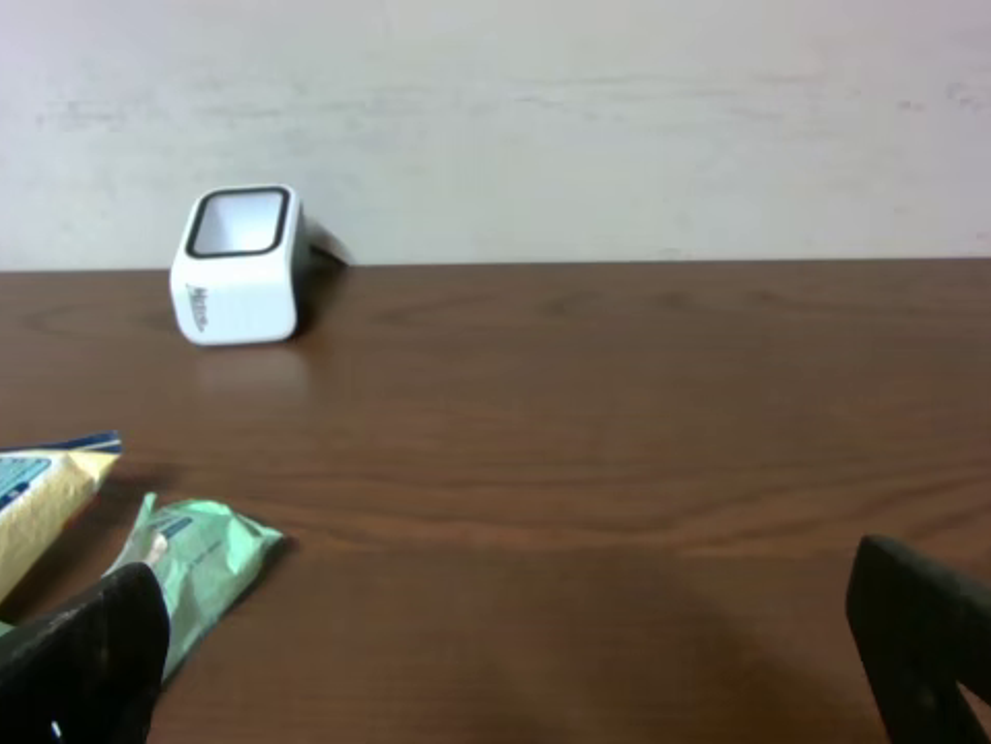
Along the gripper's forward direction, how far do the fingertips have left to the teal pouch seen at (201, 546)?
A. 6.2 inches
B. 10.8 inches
A.
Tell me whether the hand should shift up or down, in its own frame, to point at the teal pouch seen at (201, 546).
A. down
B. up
A.
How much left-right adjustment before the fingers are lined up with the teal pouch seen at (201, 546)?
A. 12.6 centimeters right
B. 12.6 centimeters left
B.
